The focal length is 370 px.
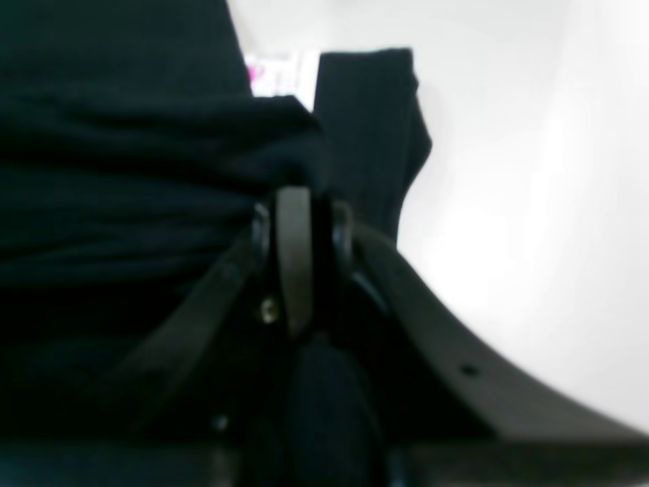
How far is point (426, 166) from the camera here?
171mm

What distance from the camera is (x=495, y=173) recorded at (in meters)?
0.175

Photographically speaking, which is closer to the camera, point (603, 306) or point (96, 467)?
point (96, 467)

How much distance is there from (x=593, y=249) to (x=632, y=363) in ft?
0.168

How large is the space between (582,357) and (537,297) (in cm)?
3.1

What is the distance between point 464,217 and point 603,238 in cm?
6.8

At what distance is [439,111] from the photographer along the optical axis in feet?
0.586

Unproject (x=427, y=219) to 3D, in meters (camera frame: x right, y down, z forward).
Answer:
(0.045, -0.011, 0.165)

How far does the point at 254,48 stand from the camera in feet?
0.562

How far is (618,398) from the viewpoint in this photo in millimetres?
159

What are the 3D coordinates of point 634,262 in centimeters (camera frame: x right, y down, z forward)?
(14.3, 0.9, 17.4)

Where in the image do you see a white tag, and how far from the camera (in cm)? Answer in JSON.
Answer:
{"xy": [277, 74], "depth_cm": 16.7}

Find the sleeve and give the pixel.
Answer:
(368, 115)

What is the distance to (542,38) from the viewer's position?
196 millimetres

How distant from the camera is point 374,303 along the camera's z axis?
79 mm

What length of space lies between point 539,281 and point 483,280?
27 millimetres

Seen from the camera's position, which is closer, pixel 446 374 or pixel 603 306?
pixel 446 374

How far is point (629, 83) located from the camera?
19.6cm
